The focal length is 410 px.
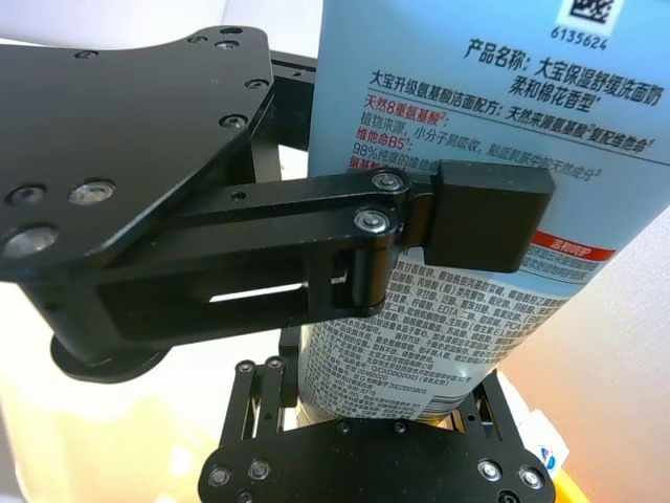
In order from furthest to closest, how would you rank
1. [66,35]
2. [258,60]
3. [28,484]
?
[66,35] → [28,484] → [258,60]

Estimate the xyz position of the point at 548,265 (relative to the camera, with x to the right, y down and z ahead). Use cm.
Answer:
(4.0, 0.3, 7.8)

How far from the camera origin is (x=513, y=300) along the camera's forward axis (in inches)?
3.37

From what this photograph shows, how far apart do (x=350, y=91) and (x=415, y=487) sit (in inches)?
3.80

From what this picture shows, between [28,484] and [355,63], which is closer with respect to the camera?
[355,63]

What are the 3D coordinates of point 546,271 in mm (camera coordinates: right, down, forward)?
(41, 4, 79)

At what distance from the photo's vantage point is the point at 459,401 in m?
0.12

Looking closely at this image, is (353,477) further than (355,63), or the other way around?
(353,477)

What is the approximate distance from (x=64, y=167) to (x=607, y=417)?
388 millimetres

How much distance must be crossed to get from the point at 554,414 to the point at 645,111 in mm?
360

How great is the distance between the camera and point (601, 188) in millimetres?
67

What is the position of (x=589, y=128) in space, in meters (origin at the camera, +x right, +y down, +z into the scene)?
(0.038, -0.019, 0.062)

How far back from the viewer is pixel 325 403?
125 millimetres

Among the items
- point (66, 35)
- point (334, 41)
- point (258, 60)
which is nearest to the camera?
point (334, 41)

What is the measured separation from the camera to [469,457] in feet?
0.36

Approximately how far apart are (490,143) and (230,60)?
0.191ft

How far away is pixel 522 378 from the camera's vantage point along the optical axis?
36.5 cm

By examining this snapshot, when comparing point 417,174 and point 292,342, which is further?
point 292,342

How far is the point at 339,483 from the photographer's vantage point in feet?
0.35

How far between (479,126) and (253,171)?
1.50 inches

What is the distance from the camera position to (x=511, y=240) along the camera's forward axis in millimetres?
72

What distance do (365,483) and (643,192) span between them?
90 mm

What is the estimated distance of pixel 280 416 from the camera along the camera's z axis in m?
0.13
